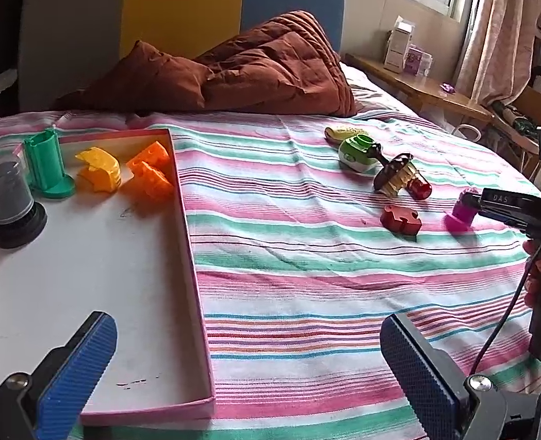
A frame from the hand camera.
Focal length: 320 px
Query: is the camera less than 300 mm away from the surface at column 465, row 161
Answer in JSON.
Result: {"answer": false}
Query: How far does the camera sit from the surface at column 132, row 71? In mm, please. Answer in JSON.
Result: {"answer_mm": 394}
Query: Camera distance of the surface at column 367, row 384? In mm, please. Answer in JSON.
Result: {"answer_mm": 178}
Query: How far is the surface at column 321, row 90 from where the picture was taken? In mm, please. Answer in JSON.
Result: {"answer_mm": 537}
Query: Need depth of the surface at column 263, row 115 from the camera. In mm, please. Answer in JSON.
Result: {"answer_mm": 501}
Query: In this picture, how far from the camera is the surface at column 212, row 189? In mm, please. Answer in JSON.
Result: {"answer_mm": 311}
Query: What's the camera depth reading for the surface at column 455, row 373? In mm, please. Answer in JSON.
Result: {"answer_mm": 72}
Query: What's the 3D distance the surface at column 212, row 189 to the surface at column 263, row 115? In mm, please. Answer in JSON.
Result: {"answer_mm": 241}
